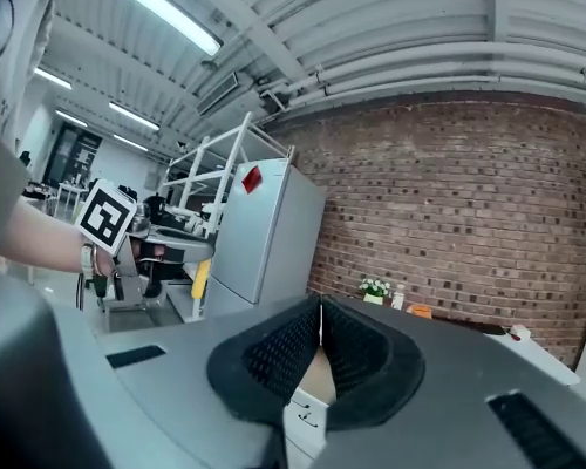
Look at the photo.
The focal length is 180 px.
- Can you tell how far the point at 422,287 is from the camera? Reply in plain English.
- It's roughly 92.6 centimetres from the lens.
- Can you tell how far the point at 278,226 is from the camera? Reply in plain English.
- It's roughly 102.0 centimetres from the lens.
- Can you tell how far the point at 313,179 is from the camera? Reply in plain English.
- It's roughly 160.5 centimetres from the lens.
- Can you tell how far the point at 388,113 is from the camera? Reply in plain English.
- It's roughly 119.0 centimetres from the lens.
